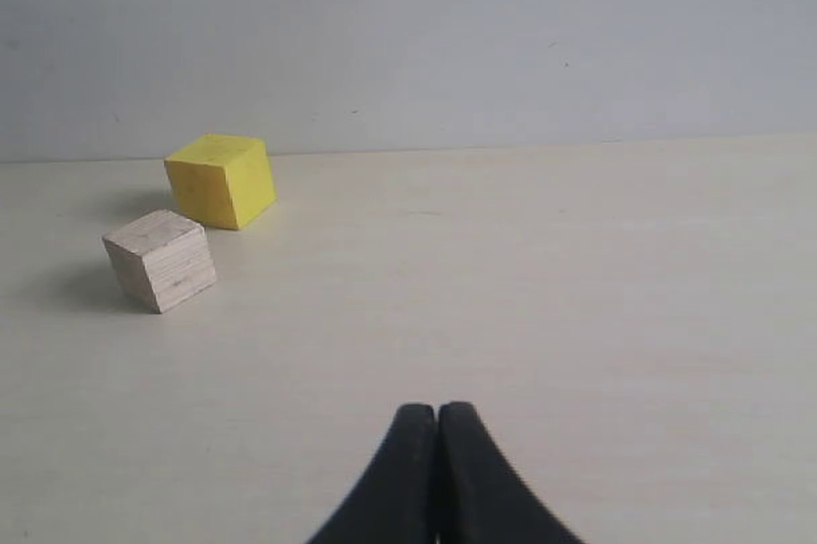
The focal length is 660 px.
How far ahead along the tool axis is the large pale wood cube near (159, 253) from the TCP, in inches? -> 13.1 inches
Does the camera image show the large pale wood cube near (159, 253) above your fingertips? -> yes
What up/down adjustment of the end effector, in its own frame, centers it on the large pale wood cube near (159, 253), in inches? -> 3.0 inches down
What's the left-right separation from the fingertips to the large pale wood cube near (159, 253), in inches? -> 7.1 inches left
